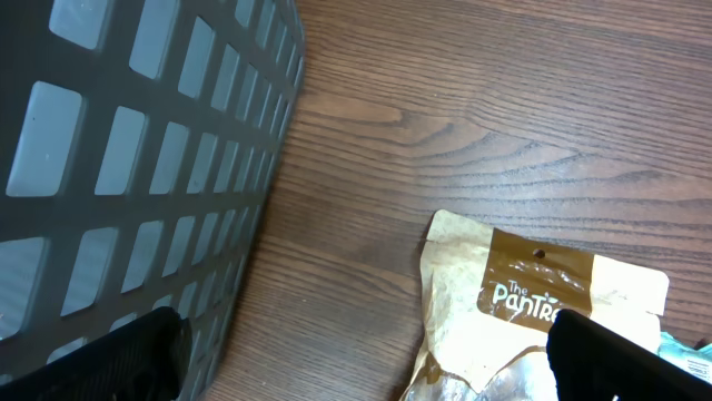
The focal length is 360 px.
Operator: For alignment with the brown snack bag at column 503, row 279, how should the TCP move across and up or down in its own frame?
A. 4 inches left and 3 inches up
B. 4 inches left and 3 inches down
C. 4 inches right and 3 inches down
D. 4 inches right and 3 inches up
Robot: C
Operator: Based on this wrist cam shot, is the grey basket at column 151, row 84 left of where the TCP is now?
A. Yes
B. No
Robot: A
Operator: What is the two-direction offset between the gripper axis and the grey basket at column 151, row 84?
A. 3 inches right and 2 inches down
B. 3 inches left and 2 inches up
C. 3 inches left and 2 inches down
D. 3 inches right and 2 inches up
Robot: B
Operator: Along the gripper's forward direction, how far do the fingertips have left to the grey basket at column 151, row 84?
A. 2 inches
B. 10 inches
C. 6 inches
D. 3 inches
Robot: A
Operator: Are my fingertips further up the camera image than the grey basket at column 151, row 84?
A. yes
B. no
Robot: B
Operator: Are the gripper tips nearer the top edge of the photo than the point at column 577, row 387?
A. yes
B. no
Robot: A
